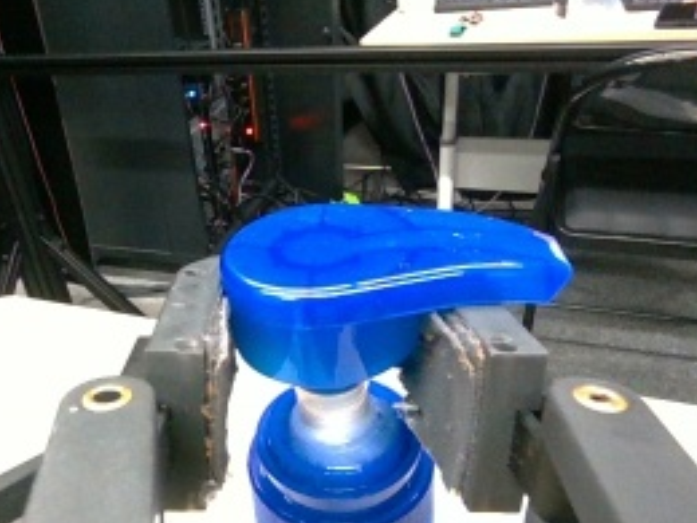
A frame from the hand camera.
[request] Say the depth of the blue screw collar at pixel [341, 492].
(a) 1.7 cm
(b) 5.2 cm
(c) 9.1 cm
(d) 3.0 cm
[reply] c
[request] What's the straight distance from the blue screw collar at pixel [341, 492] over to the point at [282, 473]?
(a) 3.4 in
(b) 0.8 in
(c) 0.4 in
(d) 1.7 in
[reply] c
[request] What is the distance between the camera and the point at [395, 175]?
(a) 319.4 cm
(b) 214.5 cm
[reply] b
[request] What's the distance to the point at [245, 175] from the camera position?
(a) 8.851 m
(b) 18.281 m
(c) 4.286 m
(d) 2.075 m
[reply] d
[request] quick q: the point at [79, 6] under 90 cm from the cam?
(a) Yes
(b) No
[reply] b
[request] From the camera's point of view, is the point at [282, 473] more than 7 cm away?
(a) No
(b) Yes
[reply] b
